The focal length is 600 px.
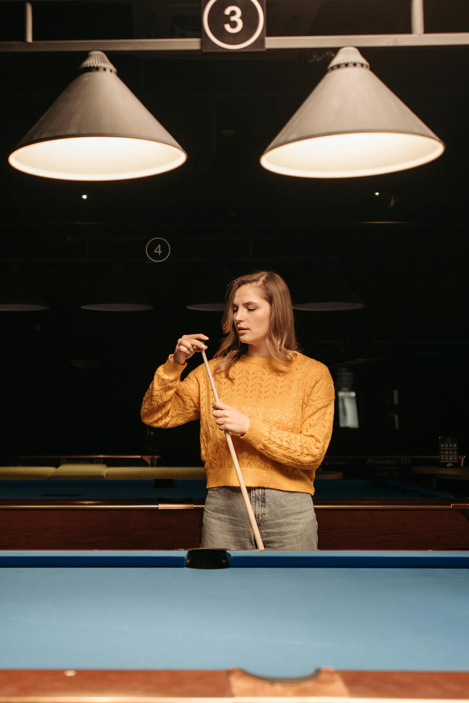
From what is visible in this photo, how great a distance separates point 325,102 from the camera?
5.33 ft

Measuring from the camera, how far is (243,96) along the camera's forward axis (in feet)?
11.9

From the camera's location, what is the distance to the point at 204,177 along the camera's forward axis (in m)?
5.12

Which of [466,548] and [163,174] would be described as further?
[163,174]

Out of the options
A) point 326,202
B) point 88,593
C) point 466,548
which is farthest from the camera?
point 326,202

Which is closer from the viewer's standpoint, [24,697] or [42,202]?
[24,697]

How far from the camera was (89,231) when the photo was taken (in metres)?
6.37

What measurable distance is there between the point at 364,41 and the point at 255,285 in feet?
3.03

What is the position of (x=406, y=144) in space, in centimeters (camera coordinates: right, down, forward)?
(52, -62, 183)

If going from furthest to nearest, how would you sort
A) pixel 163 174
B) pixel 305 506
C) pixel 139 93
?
pixel 163 174 > pixel 139 93 > pixel 305 506

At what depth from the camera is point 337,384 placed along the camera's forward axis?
778 centimetres

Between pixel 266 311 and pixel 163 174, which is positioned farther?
pixel 163 174

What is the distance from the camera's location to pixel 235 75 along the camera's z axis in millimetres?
3553

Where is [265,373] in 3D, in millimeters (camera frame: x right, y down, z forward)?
(117, 81, 2273)

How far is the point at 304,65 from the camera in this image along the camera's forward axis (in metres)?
3.42

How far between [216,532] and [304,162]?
50.5 inches

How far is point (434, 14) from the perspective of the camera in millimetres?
3064

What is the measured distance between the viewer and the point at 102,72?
5.85ft

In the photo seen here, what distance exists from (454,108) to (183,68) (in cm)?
180

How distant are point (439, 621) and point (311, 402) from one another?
43.5 inches

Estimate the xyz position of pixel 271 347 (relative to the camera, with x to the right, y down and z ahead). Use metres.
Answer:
(0.14, -0.01, 2.29)

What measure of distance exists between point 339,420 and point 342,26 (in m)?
5.52

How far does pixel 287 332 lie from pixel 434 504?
4.03ft
